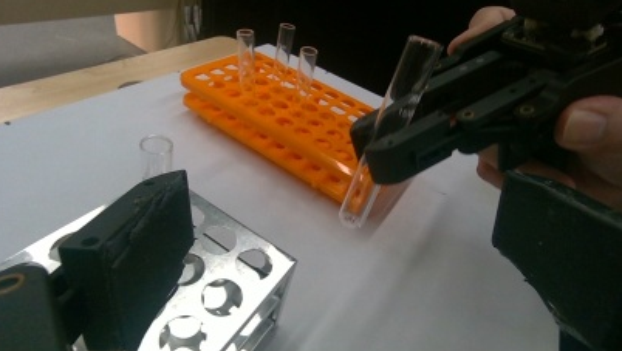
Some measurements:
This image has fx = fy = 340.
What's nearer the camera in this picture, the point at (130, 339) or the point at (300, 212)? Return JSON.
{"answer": "point at (130, 339)"}
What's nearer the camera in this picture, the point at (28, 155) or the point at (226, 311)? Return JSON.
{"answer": "point at (226, 311)"}
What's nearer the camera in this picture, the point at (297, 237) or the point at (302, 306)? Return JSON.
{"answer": "point at (302, 306)"}
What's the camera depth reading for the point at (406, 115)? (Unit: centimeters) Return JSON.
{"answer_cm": 15.2}
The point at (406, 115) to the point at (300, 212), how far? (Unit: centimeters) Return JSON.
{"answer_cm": 17.3}
